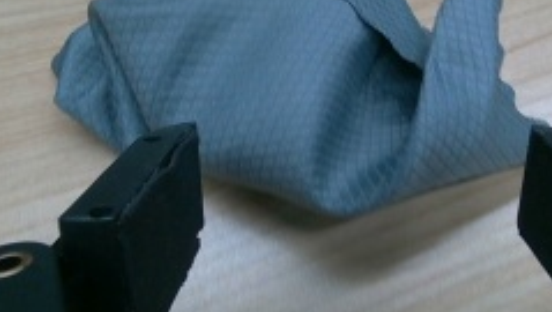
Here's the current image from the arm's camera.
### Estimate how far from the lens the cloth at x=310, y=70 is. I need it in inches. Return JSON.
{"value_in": 5.1}

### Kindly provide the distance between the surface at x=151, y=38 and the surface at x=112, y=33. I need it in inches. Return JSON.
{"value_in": 0.5}

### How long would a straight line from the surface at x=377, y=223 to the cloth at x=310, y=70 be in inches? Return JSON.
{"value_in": 1.9}

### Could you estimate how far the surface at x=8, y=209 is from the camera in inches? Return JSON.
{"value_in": 6.0}

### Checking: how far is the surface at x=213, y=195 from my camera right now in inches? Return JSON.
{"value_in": 5.9}

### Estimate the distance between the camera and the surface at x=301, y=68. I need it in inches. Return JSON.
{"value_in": 5.2}

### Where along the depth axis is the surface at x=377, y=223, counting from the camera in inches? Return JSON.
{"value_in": 5.6}

